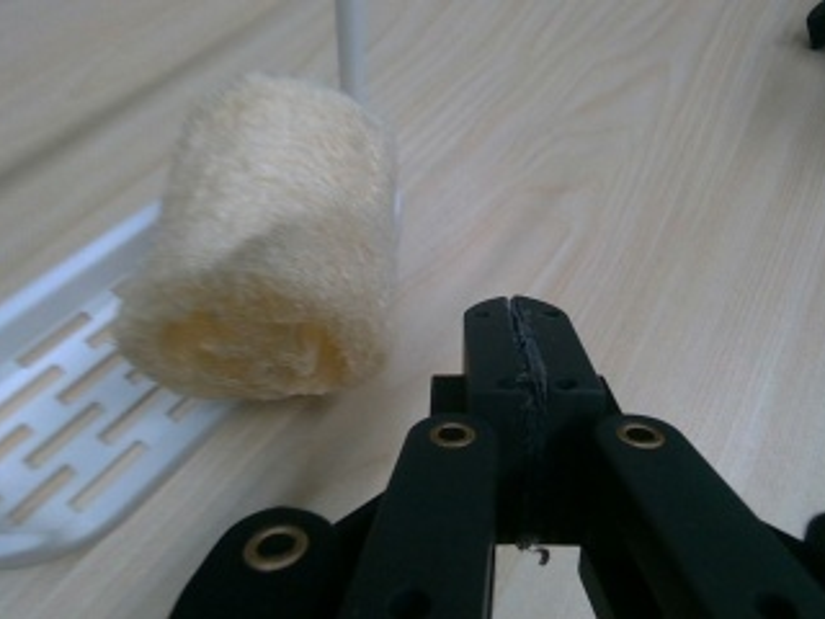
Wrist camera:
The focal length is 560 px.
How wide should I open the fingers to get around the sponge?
roughly 56 millimetres

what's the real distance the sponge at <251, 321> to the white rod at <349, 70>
roughly 85 millimetres

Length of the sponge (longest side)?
roughly 85 millimetres

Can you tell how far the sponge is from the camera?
roughly 127 millimetres

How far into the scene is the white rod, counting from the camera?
roughly 167 millimetres

